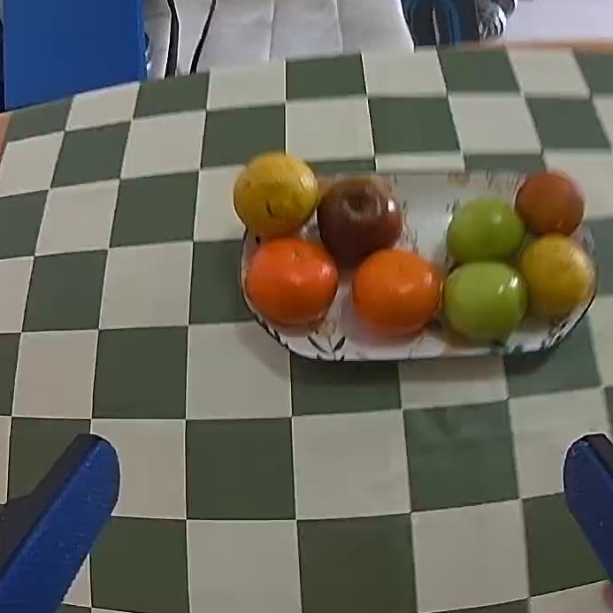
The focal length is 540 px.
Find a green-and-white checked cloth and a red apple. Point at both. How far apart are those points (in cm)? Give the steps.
Green-and-white checked cloth: pixel (423, 476), depth ≈ 35.6 cm
Red apple: pixel (359, 221), depth ≈ 37.4 cm
Gap in the image plane ≈ 18.2 cm
Depth gap = 37.4 − 35.6 = 1.8 cm
Total distance = √(gap in the image plane² + depth gap²) = √(18.2² + 1.8²) = 18.3 cm
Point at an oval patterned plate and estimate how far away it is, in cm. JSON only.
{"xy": [335, 348], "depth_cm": 37.8}
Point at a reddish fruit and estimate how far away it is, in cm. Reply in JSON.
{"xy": [549, 202], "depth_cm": 37.3}
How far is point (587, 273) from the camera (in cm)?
35.8
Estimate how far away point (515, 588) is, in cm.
31.8
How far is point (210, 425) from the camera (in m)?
0.376
